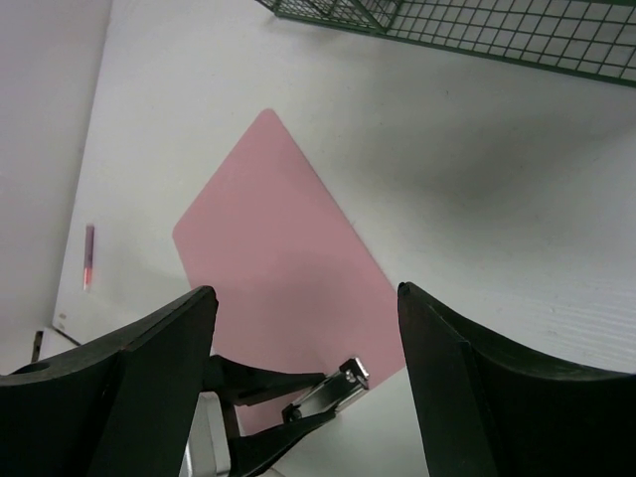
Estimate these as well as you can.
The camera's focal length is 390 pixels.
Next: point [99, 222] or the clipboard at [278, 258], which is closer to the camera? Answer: the clipboard at [278, 258]
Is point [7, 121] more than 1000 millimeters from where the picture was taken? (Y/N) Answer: N.
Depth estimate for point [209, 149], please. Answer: Maybe 49.7 centimeters.
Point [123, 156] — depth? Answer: About 64.7 centimeters from the camera.
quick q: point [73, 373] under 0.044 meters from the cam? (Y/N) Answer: N.
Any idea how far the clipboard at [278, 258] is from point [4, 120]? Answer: About 62.5 centimeters apart.
